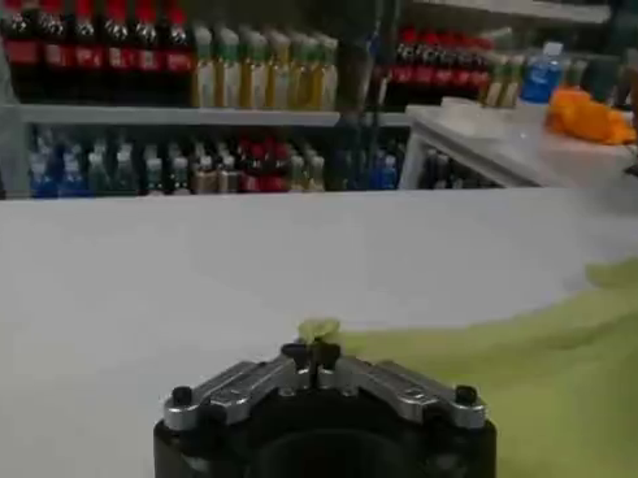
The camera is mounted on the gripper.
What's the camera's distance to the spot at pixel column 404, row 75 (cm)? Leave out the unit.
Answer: 137
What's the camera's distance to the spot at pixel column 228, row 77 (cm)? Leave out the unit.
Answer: 116
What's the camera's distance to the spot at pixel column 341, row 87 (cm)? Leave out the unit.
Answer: 130
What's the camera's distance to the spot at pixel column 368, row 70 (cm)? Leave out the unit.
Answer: 120
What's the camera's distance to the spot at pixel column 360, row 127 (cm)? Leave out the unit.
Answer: 127
